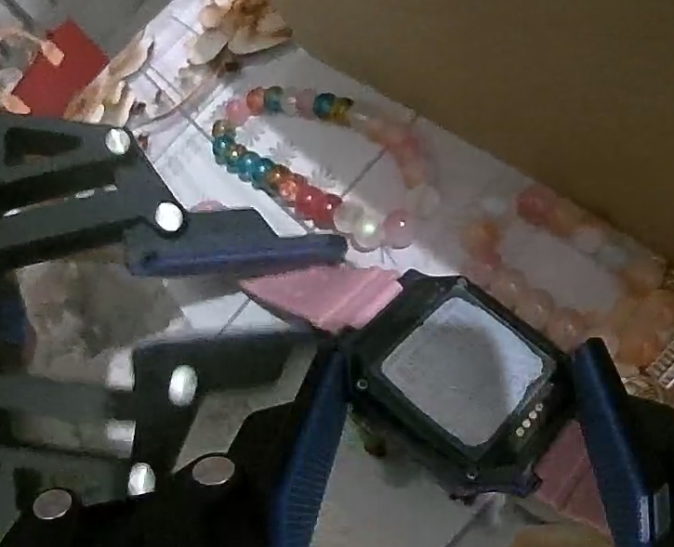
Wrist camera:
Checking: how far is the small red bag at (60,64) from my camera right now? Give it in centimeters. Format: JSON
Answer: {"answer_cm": 141.2}
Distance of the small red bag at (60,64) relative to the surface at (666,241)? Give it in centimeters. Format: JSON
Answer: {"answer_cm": 165.5}
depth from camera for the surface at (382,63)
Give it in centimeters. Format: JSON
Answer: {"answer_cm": 19.6}
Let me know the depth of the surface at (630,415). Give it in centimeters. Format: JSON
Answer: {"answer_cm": 8.3}
